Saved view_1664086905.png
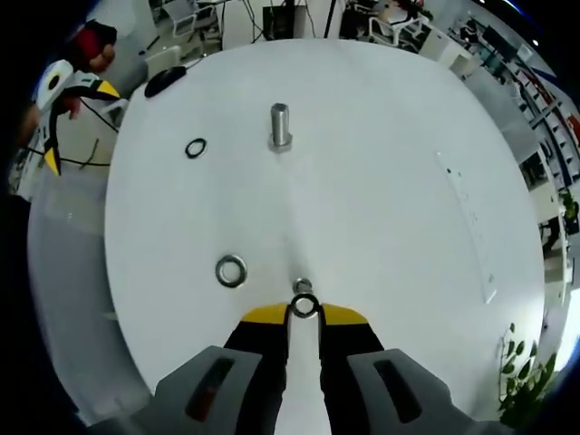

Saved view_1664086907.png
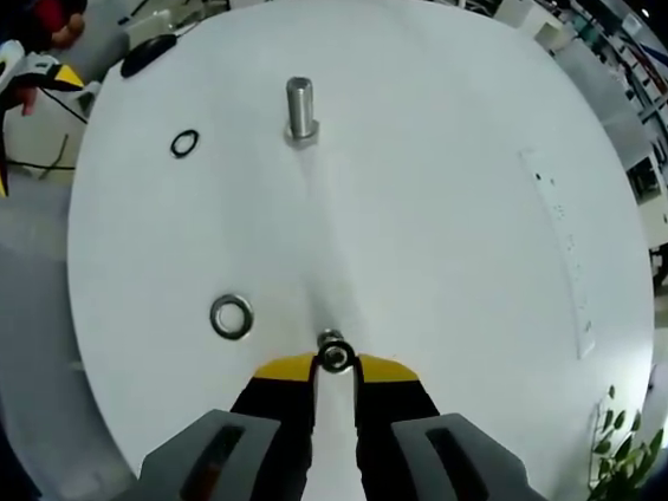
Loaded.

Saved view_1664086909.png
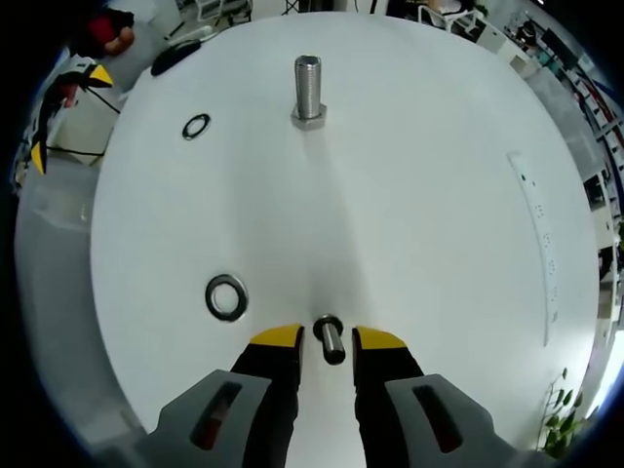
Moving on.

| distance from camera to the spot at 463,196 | 16 cm |
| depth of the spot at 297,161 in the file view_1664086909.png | 16 cm |
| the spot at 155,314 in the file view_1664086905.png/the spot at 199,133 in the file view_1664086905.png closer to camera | the spot at 155,314 in the file view_1664086905.png |
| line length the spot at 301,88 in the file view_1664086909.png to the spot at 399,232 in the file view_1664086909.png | 13 cm |
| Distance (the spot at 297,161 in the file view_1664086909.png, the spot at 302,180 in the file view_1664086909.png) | 2 cm |
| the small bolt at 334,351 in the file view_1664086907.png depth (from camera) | 12 cm |
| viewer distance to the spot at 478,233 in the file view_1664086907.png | 21 cm |
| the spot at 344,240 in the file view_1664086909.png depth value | 15 cm |
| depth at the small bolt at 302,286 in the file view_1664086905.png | 19 cm |
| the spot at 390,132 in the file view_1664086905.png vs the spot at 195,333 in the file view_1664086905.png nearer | the spot at 195,333 in the file view_1664086905.png |
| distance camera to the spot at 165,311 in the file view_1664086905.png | 17 cm |
